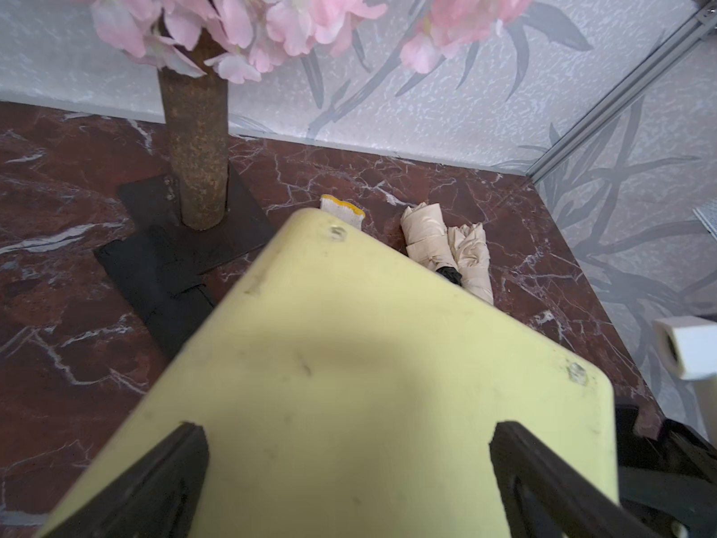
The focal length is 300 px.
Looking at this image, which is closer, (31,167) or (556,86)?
(31,167)

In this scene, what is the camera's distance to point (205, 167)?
0.289 meters

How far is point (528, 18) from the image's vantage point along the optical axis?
479 mm

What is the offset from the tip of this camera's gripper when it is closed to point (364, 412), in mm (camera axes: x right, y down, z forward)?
(5, 2, 21)

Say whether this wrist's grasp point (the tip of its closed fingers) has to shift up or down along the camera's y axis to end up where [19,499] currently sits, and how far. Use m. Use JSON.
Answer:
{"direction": "down", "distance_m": 0.114}

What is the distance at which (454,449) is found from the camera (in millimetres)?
123

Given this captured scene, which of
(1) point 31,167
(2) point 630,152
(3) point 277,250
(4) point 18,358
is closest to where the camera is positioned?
(3) point 277,250

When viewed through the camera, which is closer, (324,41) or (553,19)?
(324,41)

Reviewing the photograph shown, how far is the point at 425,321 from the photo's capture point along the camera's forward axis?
150mm

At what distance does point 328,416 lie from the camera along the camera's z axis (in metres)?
0.111

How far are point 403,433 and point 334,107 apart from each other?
0.515 metres

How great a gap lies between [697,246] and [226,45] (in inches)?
31.56

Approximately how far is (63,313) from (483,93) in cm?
69.3

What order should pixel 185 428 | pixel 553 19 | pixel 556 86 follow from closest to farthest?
pixel 185 428 < pixel 553 19 < pixel 556 86

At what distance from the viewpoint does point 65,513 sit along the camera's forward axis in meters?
0.074

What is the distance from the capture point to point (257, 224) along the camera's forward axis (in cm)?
40.4

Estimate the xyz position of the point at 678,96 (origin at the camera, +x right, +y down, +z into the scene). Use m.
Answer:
(0.596, -0.301, 0.582)

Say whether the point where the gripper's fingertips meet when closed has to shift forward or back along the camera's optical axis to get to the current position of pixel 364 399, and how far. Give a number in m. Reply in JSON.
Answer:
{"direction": "forward", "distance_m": 0.024}

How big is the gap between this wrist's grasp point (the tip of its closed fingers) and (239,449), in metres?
0.036

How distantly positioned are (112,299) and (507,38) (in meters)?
0.656

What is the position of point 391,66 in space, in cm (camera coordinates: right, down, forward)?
(5.2, -30.4, 48.4)

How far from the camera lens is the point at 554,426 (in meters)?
0.146

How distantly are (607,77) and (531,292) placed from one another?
44.3 centimetres

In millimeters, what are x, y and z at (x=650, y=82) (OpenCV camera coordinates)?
(573, -343, 611)

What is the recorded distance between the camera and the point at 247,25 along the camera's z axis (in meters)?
0.158

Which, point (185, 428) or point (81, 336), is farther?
point (81, 336)

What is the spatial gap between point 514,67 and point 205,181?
560 mm
